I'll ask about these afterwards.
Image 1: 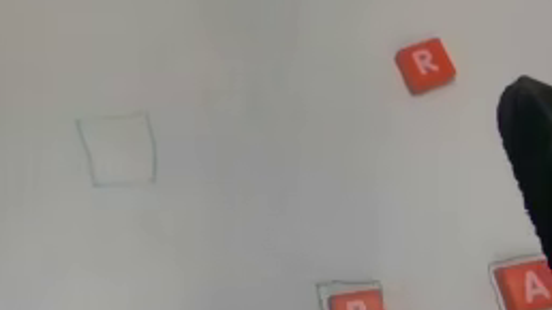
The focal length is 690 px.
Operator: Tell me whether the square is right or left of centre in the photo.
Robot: Left.
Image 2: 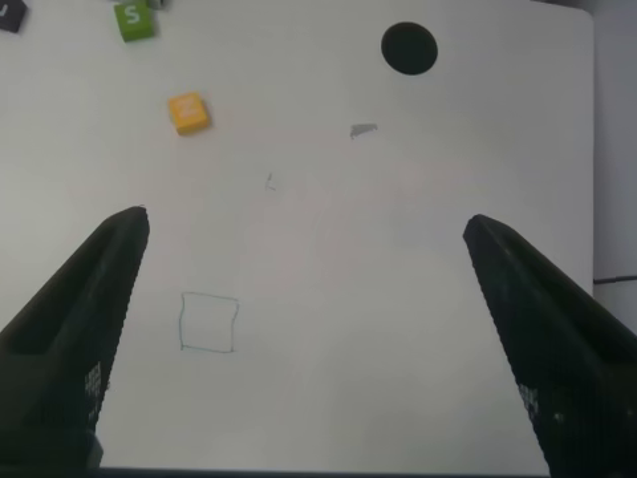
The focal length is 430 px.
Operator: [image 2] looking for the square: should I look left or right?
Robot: Left.
